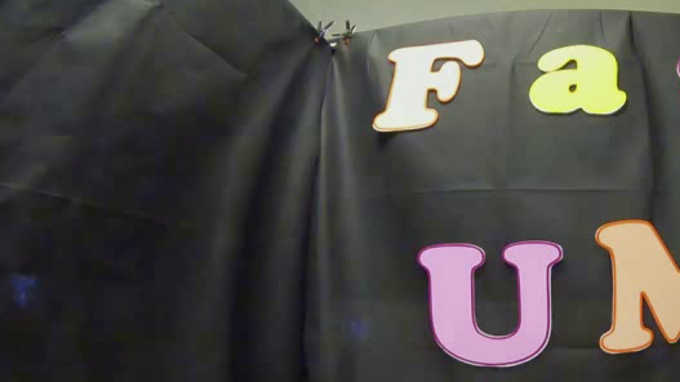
the spot at (671, 291) depth (from camera): 60.3 cm
the spot at (250, 101) to the spot at (310, 356) dist: 68.2 cm
distance camera to the spot at (500, 316): 77.7 cm
the spot at (182, 305)-the spot at (360, 332) closer to camera: the spot at (182, 305)
distance camera to the spot at (250, 101): 94.7 cm
